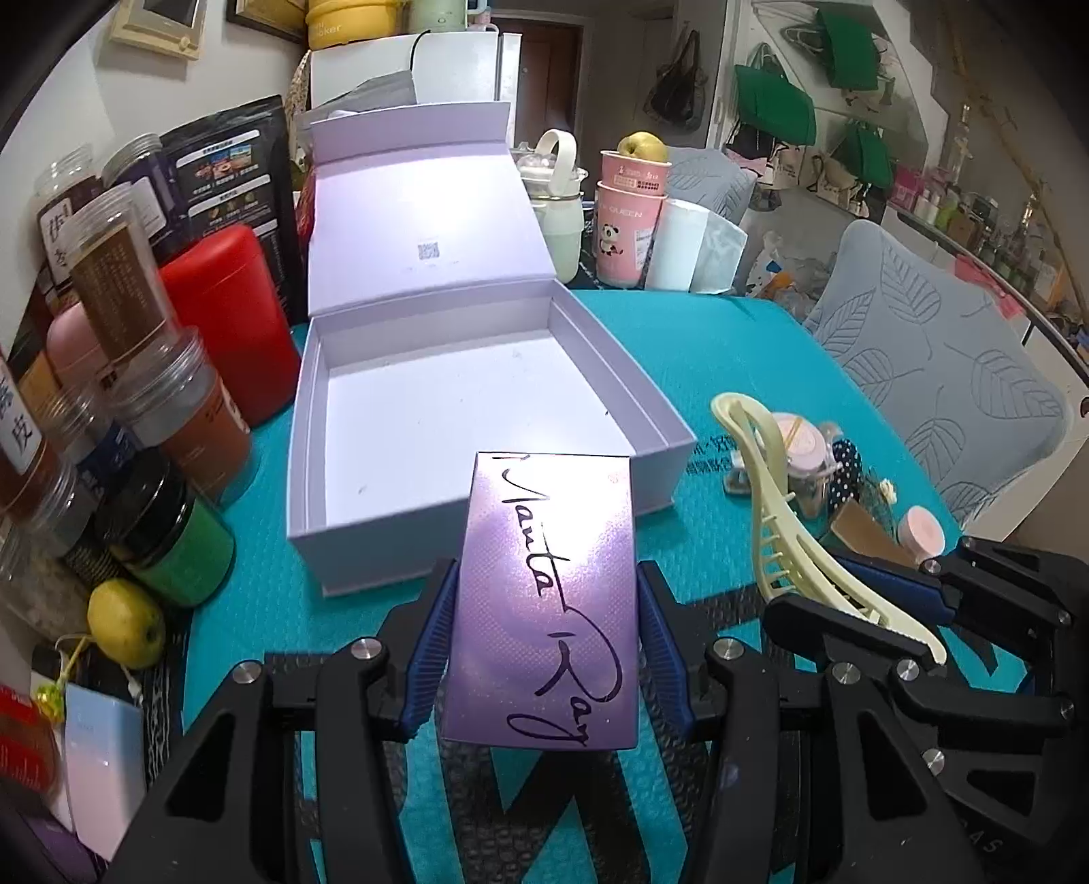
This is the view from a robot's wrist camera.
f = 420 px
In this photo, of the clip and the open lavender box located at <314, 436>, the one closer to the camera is the clip.
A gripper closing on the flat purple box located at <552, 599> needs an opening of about 4.9 centimetres.
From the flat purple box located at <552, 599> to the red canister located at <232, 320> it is 29.0 centimetres.
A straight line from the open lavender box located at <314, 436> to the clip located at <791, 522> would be 26.1 centimetres long.
